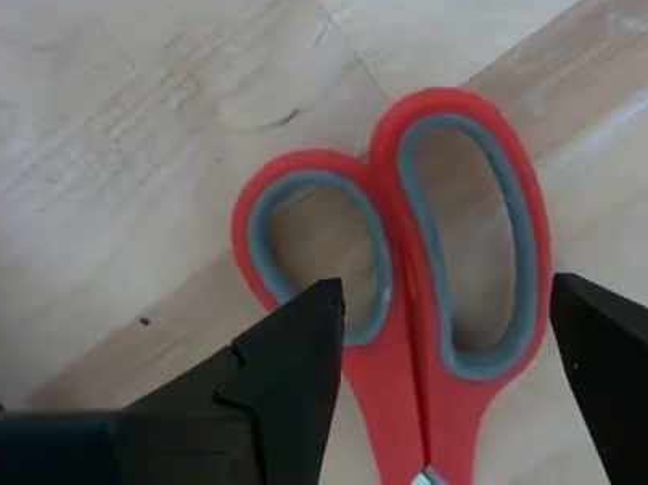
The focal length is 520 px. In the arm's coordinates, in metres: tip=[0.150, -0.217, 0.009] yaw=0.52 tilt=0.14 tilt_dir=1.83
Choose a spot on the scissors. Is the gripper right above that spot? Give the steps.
Scissors: at (426, 386)
Spot straight below the gripper: (440, 279)
Offset right in the image ≈ -0.003 m
Offset up in the image ≈ -0.027 m
Image right, in the arm's axes = (cos(yaw), sin(yaw)) = (cos(0.52), sin(0.52)) = (0.868, 0.497)
Image up, in the arm's axes = (-sin(yaw), cos(yaw)) = (-0.497, 0.868)
Move = offset right · image right + offset up · image up = -0.003 · (0.868, 0.497) + (-0.027) · (-0.497, 0.868) = (0.011, -0.025) m
New position = tip + move = (0.150, -0.217) + (0.011, -0.025) = (0.161, -0.242) m
Distance to move = √(0.011² + (-0.025)²) = 0.027 m
Lined up (within 0.02 m)? 0.027 ≥ 0.02, so no
